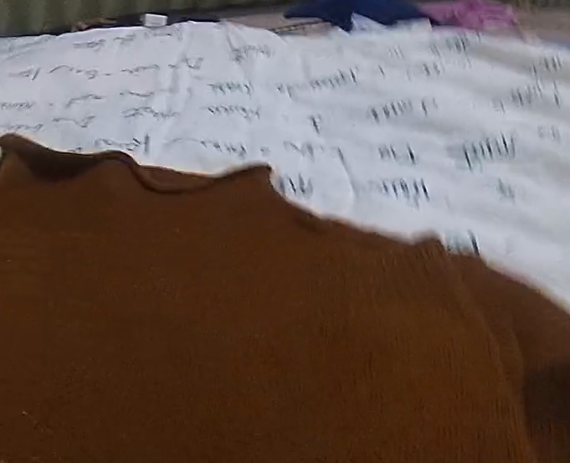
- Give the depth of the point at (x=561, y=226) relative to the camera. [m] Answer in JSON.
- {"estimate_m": 0.27}
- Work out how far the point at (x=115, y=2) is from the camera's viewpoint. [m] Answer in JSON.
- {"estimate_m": 1.24}
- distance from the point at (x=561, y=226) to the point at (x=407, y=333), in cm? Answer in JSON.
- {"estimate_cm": 13}
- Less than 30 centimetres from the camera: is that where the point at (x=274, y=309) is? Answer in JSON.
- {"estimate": true}
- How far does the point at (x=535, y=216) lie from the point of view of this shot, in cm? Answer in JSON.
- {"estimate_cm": 28}
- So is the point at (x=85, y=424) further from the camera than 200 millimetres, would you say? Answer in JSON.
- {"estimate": false}
